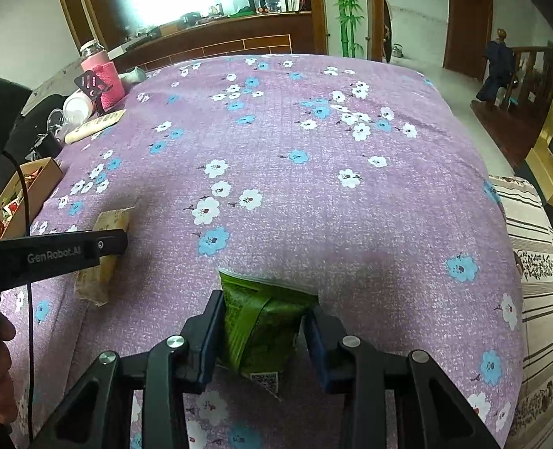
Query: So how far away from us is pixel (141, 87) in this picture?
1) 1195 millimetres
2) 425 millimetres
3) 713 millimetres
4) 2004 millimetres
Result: 2
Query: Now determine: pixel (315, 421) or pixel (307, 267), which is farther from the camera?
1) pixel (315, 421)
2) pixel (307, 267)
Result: 2
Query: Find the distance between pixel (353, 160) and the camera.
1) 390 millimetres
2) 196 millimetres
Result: 2
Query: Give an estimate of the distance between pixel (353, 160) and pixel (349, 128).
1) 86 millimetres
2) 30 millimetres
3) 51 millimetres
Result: 3
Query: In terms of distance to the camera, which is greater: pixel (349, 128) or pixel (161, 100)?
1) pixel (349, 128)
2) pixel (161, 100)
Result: 2
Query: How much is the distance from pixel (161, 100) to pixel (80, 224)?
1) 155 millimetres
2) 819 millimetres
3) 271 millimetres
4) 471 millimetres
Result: 3
